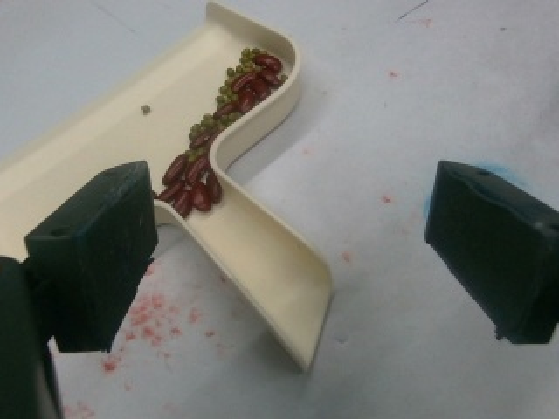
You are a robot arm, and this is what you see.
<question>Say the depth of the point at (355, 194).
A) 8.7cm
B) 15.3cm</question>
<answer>B</answer>
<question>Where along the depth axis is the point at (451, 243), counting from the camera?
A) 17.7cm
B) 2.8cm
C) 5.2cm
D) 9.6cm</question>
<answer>D</answer>
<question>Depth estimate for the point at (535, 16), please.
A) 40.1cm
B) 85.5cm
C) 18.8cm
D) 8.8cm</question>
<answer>C</answer>
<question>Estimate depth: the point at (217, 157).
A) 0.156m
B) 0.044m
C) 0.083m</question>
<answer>A</answer>
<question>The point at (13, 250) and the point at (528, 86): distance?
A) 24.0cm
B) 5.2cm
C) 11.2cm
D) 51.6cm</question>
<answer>A</answer>
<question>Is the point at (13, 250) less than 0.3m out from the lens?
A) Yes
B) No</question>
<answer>A</answer>
